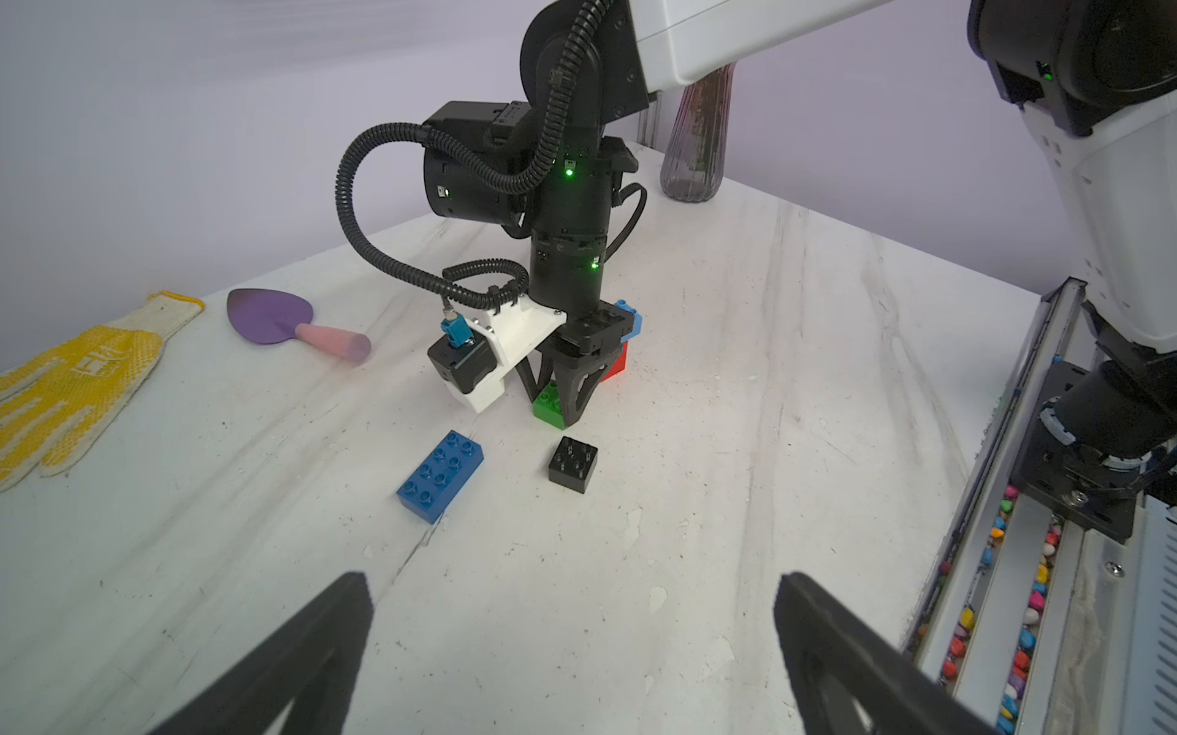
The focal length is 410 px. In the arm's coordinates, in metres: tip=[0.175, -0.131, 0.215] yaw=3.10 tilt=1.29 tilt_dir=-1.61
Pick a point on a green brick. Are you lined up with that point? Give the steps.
Green brick: at (545, 407)
Going straight down, the gripper lands: below the image
Offset right in the image: about -0.032 m
Offset up in the image: about 0.213 m
Image right, in the arm's axes = (cos(yaw), sin(yaw)) = (cos(3.10), sin(3.10)) = (-0.999, 0.042)
Image up, in the arm's axes = (-sin(yaw), cos(yaw)) = (-0.042, -0.999)
Move = offset right * image right + offset up * image up = -0.032 * (-0.999, 0.042) + 0.213 * (-0.042, -0.999) = (0.023, -0.214) m
New position = tip + move = (0.175, -0.131) + (0.023, -0.214) = (0.198, -0.345) m
Length of the move = sqrt(0.023^2 + (-0.214)^2) = 0.215 m
Lined up (within 0.02 m)? 0.215 >= 0.02, so no
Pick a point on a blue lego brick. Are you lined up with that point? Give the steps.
Blue lego brick: at (426, 493)
Going straight down, the gripper lands: below the image
Offset right in the image: about -0.118 m
Offset up in the image: about 0.131 m
Image right, in the arm's axes = (cos(yaw), sin(yaw)) = (cos(3.10), sin(3.10)) = (-0.999, 0.042)
Image up, in the arm's axes = (-sin(yaw), cos(yaw)) = (-0.042, -0.999)
Move = offset right * image right + offset up * image up = -0.118 * (-0.999, 0.042) + 0.131 * (-0.042, -0.999) = (0.112, -0.136) m
New position = tip + move = (0.175, -0.131) + (0.112, -0.136) = (0.287, -0.267) m
Length of the move = sqrt(0.112^2 + (-0.136)^2) = 0.176 m
Lined up (within 0.02 m)? 0.176 >= 0.02, so no
